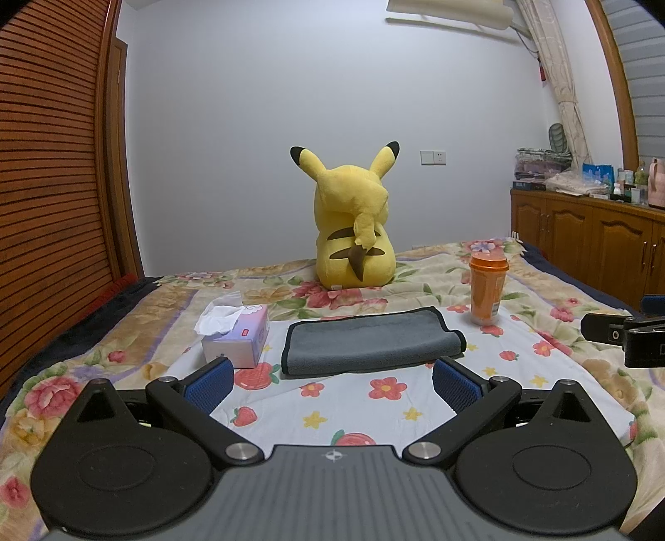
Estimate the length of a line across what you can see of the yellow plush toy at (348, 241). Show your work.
Actual span ≈ 35.1 cm
Edges: (345, 165), (351, 287)
Span in the image = √((351 − 345)² + (287 − 165)²) = 122 px
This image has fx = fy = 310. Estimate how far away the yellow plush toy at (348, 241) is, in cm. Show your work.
Depth = focal length × actual span ÷ span in the image = 310 × 35.1 ÷ 122 = 89.2 cm
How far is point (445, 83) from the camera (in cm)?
157.4
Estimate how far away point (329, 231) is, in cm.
88.3
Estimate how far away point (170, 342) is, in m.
0.60
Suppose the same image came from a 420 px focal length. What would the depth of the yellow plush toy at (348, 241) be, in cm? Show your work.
Depth = focal length × actual span ÷ span in the image = 420 × 35.1 ÷ 122 = 120.8 cm
